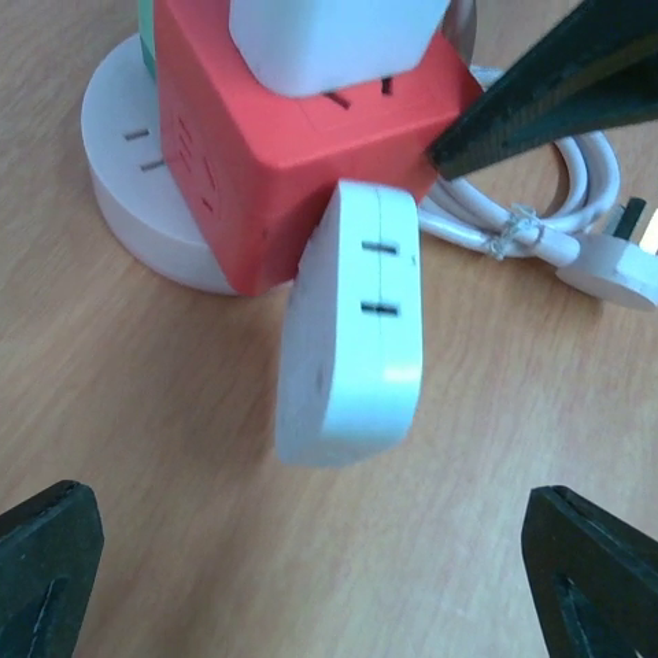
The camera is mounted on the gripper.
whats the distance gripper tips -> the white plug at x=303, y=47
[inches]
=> 3.3 inches
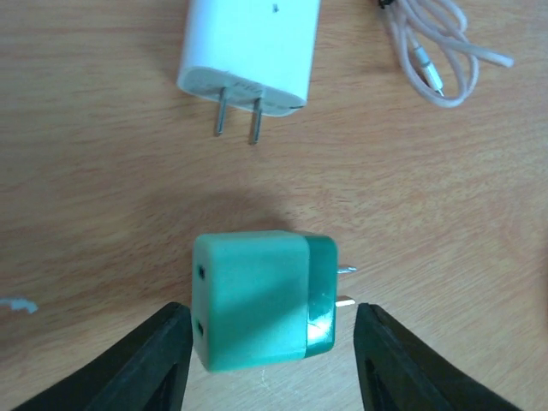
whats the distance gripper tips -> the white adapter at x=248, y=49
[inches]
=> 3.2 inches
